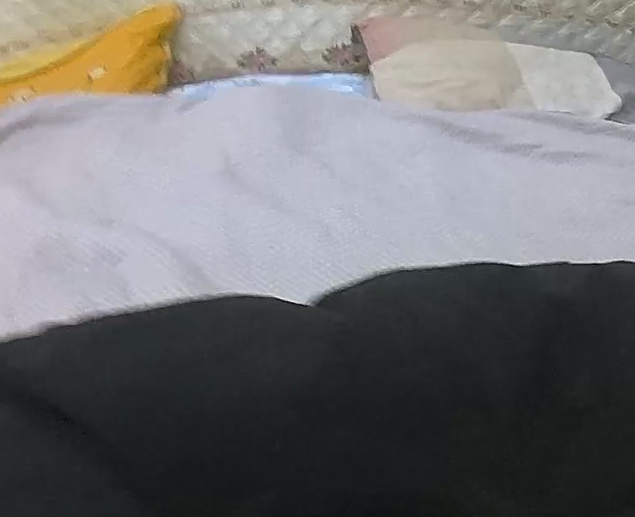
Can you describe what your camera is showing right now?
I see a large dark fabric item in front of a pale lilac-grey cover, with a yellow item, a multicoloured pillow and patterned fabric at the back.
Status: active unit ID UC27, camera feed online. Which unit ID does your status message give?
The unit ID is UC27.
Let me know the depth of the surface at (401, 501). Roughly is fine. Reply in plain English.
It's 126 mm away.
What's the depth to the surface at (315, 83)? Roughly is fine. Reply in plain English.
Maybe 884 mm.
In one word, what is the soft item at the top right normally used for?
Sleeping
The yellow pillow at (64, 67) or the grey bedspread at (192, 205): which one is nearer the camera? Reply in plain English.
Pretty sure it's the grey bedspread.
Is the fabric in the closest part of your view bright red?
No, it's black.
